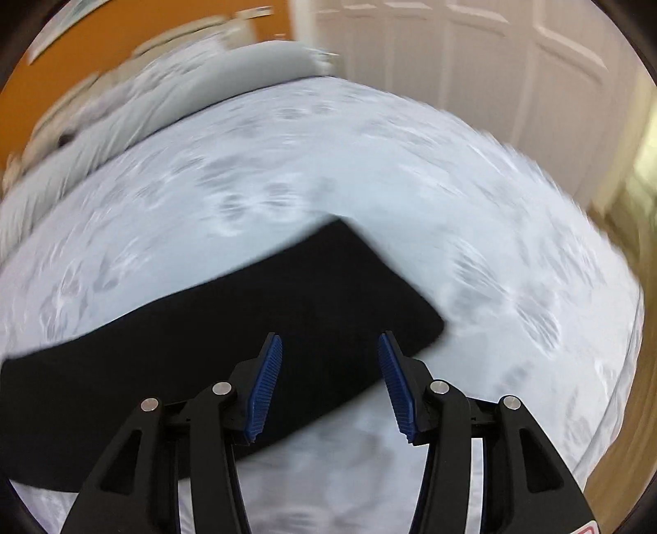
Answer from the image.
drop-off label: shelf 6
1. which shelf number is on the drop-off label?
shelf 6
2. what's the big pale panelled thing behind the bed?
looks like a door
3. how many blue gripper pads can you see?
two
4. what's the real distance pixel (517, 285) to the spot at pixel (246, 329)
About 22.8 centimeters
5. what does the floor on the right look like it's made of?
it looks like it's made of wood.
